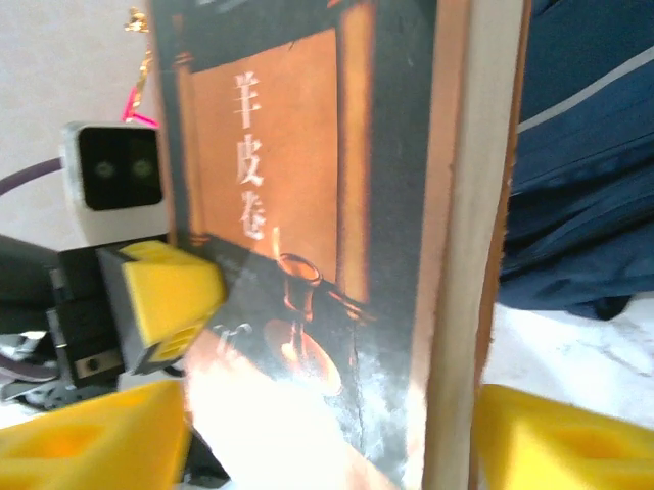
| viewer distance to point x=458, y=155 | 6.8 cm. |
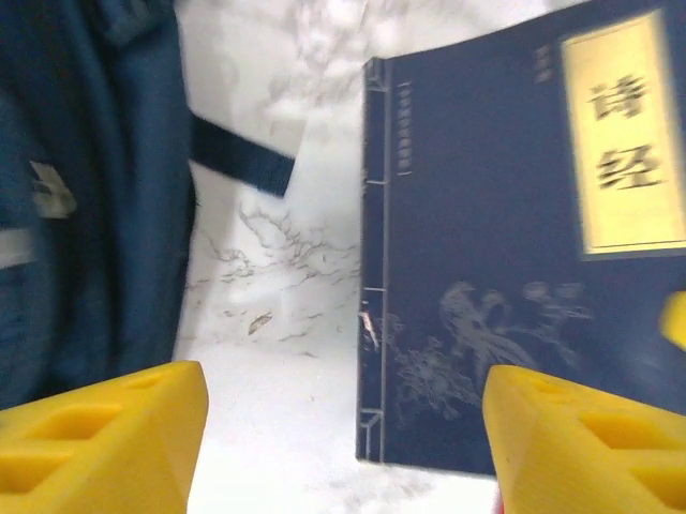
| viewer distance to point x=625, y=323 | 13.9 cm. |
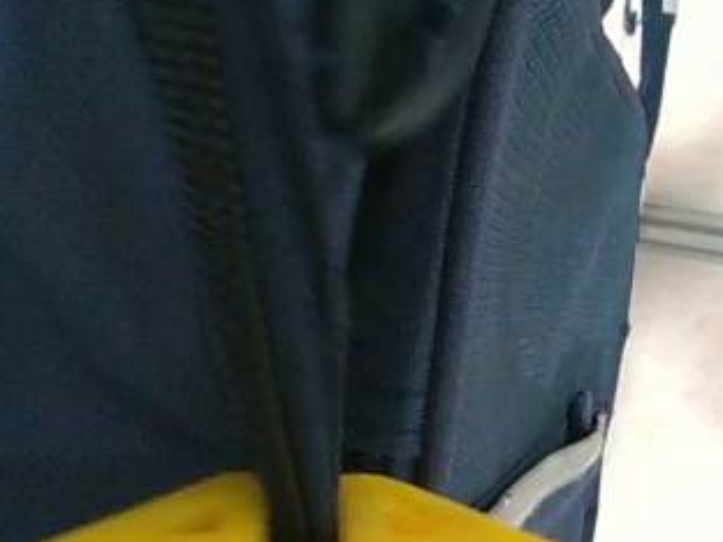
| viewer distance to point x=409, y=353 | 12.4 cm. |
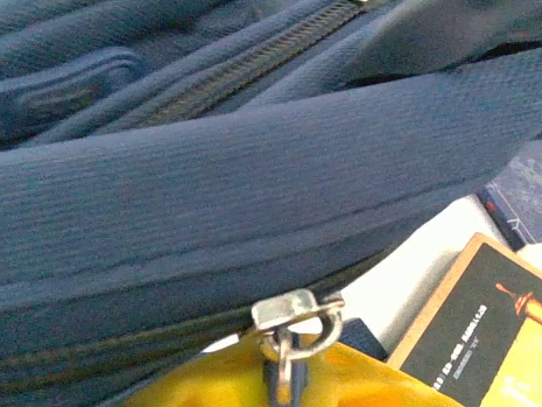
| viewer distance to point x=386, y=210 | 5.9 cm. |
